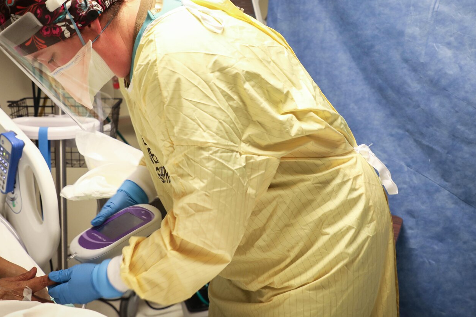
Find the depth of the bed control remote. Report lengths in metres.
1.46 m
Tell me the width of the white n95 mask in the real world. Report lengths in metres.
0.11 m
Not the length, the width: how wide is the handheld vital signs device in metres?
0.07 m
